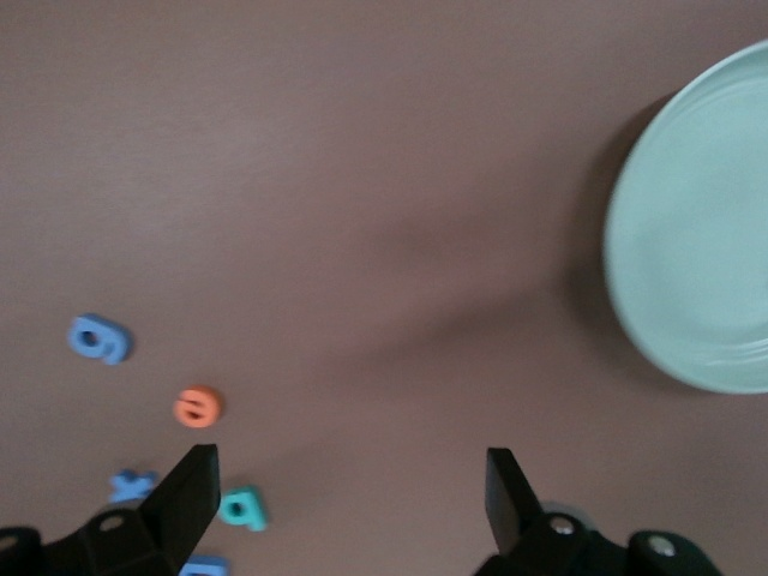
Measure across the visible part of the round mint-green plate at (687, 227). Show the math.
True size ≈ 16.7 cm
Edge pixels: (685, 87), (685, 382)
Size in the image = 382 - 87 = 295 px
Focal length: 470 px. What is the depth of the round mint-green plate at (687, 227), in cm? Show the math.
Depth = focal length * true size / size in the image = 470 * 16.7 / 295 = 26.6 cm
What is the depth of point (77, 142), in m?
0.262
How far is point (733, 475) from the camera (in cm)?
32.2
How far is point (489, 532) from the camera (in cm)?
32.8
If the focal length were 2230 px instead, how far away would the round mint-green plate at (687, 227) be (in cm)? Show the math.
Depth = focal length * true size / size in the image = 2230 * 16.7 / 295 = 126.2 cm
